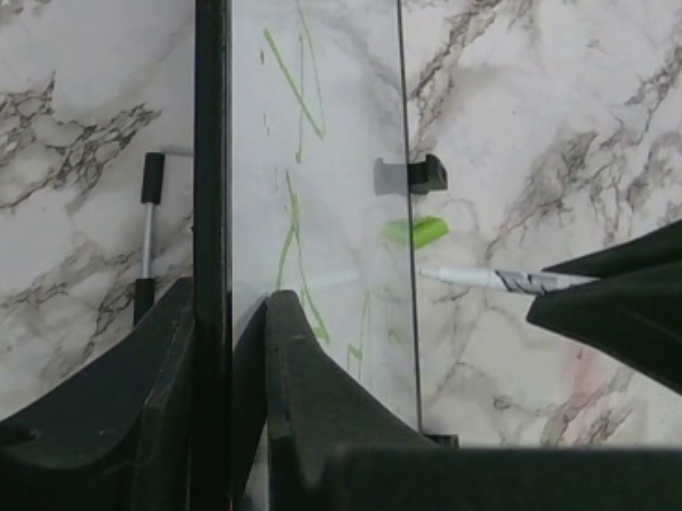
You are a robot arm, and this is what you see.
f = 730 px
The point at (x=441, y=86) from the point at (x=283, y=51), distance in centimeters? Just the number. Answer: 31.2
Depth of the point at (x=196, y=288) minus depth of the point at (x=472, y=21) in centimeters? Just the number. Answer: -36.6
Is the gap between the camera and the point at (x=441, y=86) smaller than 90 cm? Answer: Yes
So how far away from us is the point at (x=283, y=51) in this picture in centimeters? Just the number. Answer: 17.1
